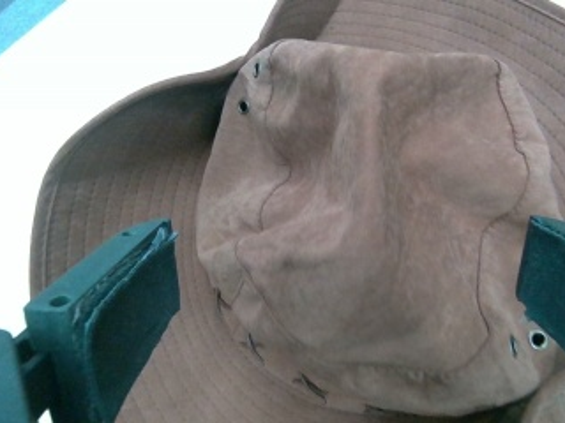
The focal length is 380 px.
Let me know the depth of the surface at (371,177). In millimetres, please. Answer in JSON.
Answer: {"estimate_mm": 118}
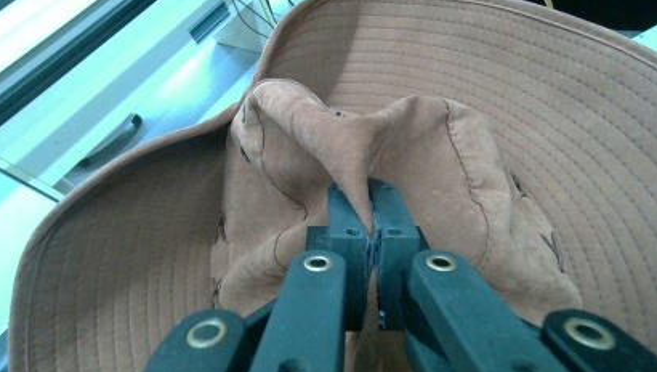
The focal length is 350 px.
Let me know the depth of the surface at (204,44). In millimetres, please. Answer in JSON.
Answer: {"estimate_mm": 1481}
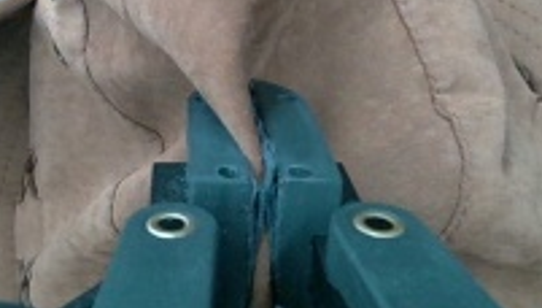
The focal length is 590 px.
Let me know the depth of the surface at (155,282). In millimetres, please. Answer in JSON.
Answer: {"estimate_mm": 62}
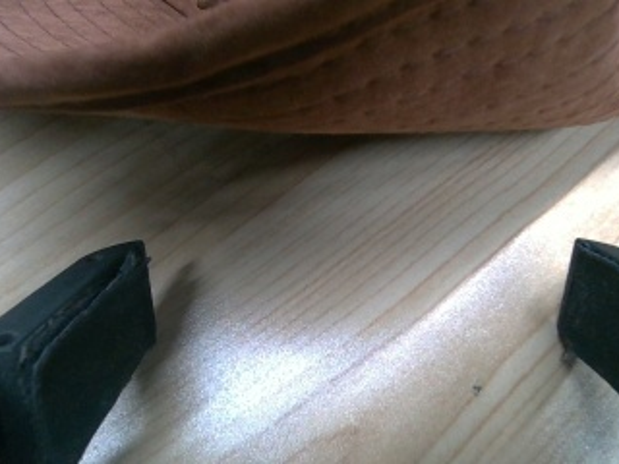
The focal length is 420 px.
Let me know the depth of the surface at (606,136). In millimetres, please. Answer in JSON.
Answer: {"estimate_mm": 127}
